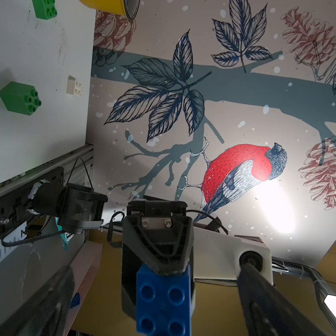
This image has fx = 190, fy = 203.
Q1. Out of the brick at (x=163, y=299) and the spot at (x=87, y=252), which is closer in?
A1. The brick at (x=163, y=299).

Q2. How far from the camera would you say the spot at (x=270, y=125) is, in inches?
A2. Approx. 23.8 in.

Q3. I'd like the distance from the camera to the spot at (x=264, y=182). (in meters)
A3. Approx. 0.670 m.

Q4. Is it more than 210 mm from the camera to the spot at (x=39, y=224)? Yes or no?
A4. Yes.

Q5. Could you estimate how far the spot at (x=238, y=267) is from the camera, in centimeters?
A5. Approx. 18.7 cm.

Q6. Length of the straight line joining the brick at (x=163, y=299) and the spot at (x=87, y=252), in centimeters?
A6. Approx. 74.3 cm.

